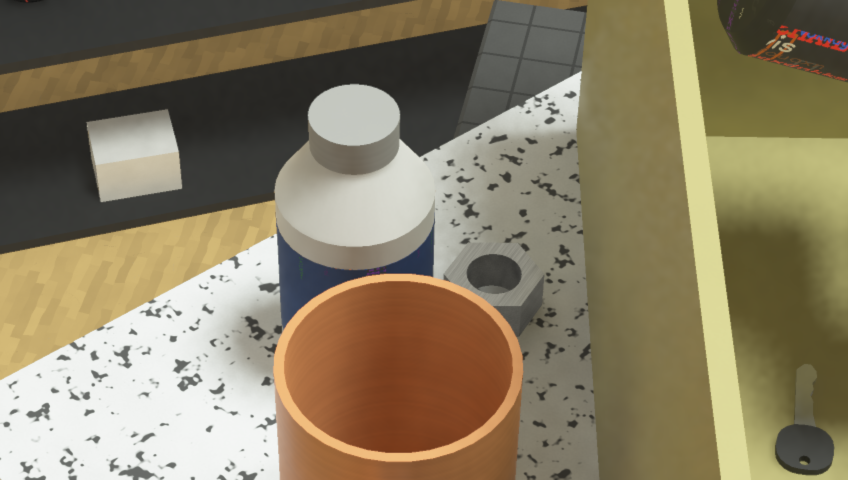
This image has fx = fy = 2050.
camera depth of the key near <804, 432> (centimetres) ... 71.4
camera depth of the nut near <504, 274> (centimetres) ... 76.4
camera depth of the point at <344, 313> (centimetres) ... 62.6
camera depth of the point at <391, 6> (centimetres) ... 218.7
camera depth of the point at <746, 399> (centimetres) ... 72.8
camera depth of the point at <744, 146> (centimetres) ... 82.2
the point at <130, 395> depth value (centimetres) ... 72.9
